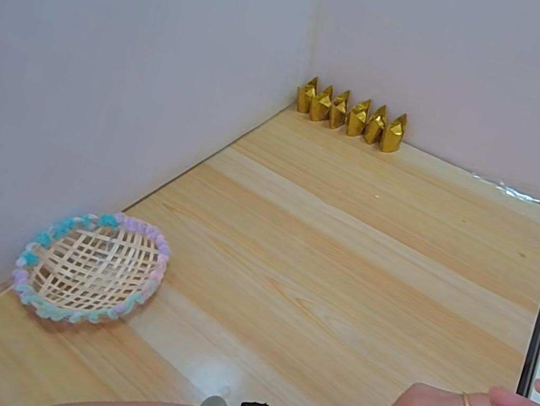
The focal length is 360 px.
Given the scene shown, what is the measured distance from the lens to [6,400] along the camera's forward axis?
0.294m

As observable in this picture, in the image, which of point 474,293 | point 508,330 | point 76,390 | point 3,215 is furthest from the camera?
point 3,215

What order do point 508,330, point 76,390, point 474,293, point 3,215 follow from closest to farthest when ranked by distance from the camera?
1. point 76,390
2. point 508,330
3. point 474,293
4. point 3,215

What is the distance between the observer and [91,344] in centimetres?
33.5

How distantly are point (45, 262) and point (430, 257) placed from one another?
0.412 metres

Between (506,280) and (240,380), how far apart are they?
0.318m

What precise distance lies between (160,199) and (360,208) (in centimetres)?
25.6

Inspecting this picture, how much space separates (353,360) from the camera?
1.052ft

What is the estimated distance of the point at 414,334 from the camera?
0.335 meters

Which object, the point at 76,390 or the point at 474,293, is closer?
the point at 76,390

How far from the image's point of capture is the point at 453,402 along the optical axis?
179mm

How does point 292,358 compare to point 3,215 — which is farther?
point 3,215

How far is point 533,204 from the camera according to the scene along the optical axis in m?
0.477

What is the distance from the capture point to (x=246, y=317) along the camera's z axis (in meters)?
0.348

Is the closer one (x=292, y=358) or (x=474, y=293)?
(x=292, y=358)

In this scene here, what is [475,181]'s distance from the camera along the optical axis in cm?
51.1

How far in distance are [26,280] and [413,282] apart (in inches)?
15.05

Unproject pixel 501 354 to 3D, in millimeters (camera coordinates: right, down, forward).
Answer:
(216, 141, 304)

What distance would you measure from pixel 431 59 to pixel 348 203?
644 mm

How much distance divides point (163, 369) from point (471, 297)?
0.325 metres

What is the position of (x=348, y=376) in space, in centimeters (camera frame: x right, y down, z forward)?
(7.2, 15.8, 31.0)

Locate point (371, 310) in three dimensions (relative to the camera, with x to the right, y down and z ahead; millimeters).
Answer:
(107, 113, 360)

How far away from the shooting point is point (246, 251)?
41.5 centimetres
